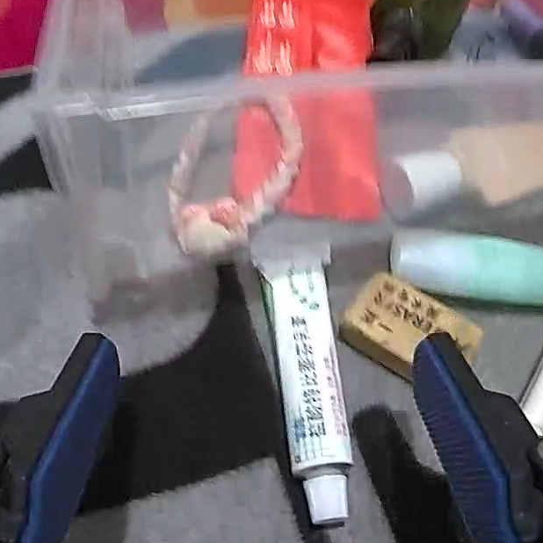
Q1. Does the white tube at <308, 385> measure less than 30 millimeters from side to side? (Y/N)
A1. Y

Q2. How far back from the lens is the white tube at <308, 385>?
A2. 0.137 meters

